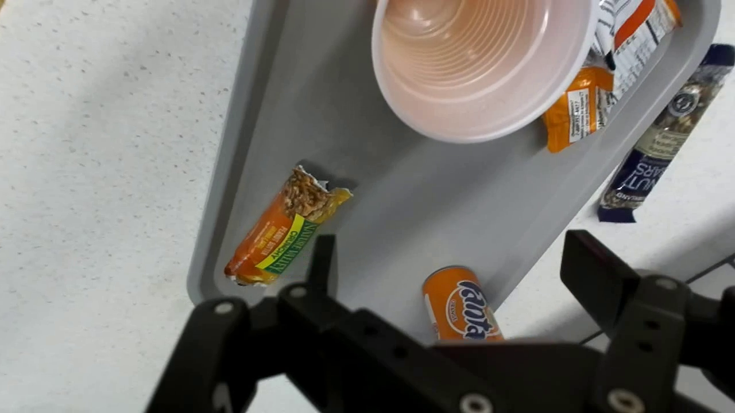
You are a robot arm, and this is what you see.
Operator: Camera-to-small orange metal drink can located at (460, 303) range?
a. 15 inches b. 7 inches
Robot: a
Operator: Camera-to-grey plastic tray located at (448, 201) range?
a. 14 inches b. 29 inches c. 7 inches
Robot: a
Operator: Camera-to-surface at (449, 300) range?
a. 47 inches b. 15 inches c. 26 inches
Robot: b
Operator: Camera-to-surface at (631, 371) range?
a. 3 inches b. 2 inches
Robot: a
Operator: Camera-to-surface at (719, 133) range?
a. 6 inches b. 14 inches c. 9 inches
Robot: b
